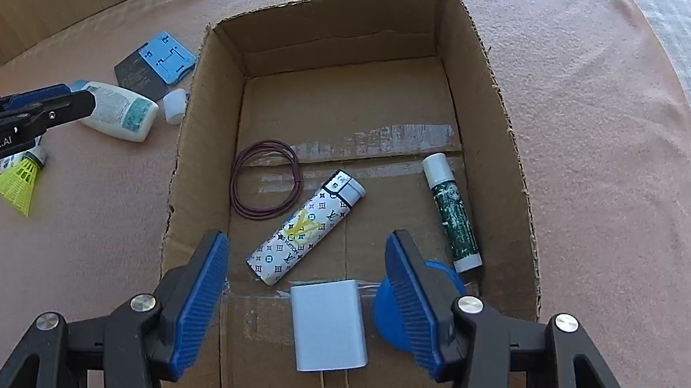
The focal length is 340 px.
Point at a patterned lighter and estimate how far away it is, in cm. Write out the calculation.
Pixel: (305, 227)
Edge pixels: (256, 276), (355, 180)
Apparent size = sqrt((355 - 256)**2 + (276 - 180)**2) = 138 px
Actual size ~ 8.2 cm
Depth = focal length * actual size / apparent size = 340 * 8.2 / 138 = 20.2 cm
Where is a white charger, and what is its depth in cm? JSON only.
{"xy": [329, 323], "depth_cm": 15.5}
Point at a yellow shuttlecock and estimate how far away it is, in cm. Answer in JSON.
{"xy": [20, 179], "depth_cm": 27.6}
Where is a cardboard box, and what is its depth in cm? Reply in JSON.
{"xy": [509, 152], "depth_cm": 13.9}
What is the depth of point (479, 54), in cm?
16.4
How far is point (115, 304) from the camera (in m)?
0.220
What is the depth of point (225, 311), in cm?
19.3
